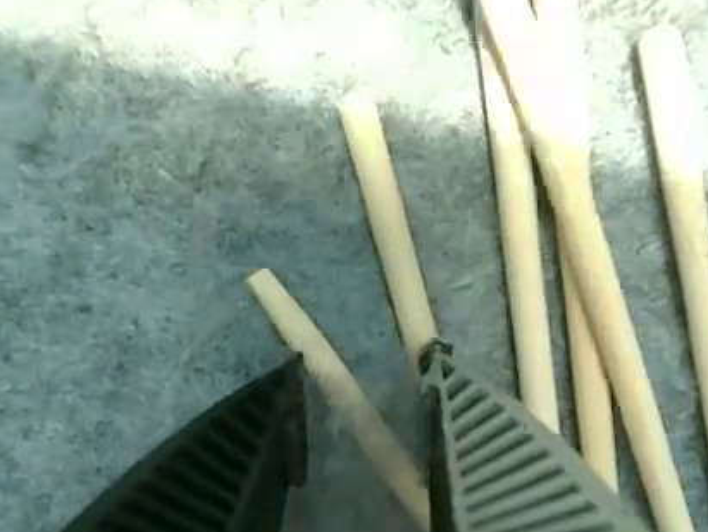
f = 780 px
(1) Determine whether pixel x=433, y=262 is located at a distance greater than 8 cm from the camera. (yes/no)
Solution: yes
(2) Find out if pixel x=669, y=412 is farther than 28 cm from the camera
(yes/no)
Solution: no
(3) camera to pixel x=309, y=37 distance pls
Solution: approx. 11.1 cm
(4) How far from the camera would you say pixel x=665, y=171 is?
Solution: approx. 11.6 cm
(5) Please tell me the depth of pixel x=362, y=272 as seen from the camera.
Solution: approx. 12.2 cm
